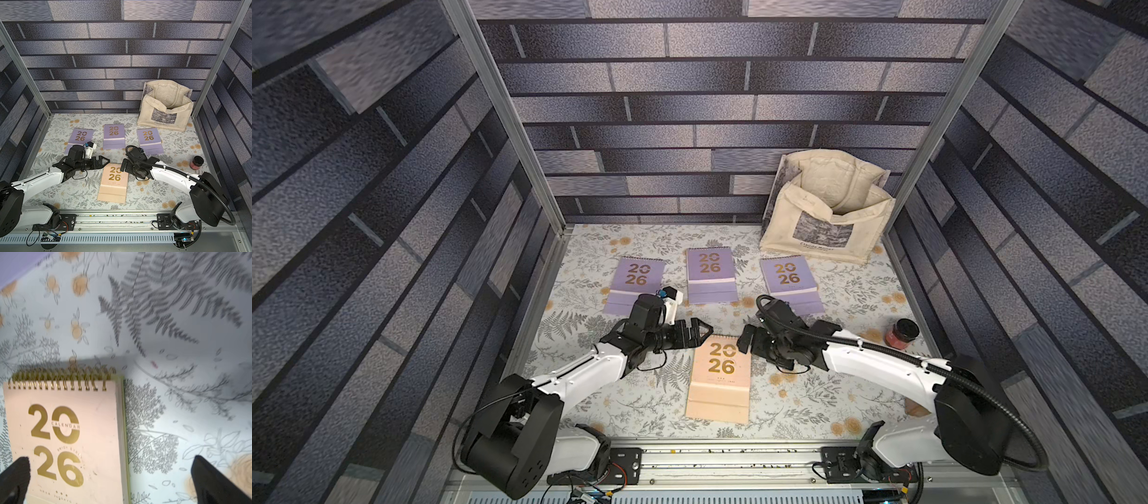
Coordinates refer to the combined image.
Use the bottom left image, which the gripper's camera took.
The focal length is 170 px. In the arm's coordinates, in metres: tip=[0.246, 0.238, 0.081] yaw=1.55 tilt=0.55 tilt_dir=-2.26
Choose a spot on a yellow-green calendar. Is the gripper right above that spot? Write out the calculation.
Yellow-green calendar: pixel (96, 431)
Going straight down, the gripper lands at: (141, 418)
Error right in the picture ≈ -0.034 m
Error up in the picture ≈ -0.008 m
Picture right, in the arm's axes = (cos(yaw), sin(yaw)) = (cos(1.55), sin(1.55)) = (0.021, 1.000)
Picture up, in the arm's axes = (-sin(yaw), cos(yaw)) = (-1.000, 0.021)
Move = error right × picture right + error up × picture up = -0.034 × (0.021, 1.000) + (-0.008) × (-1.000, 0.021) = (0.007, -0.034) m
New position = tip + move = (0.246, 0.238) + (0.007, -0.034) = (0.253, 0.204) m
Length of the move = √(0.007² + (-0.034)²) = 0.035 m
Lined up (within 0.02 m)? 0.035 ≥ 0.02, so no
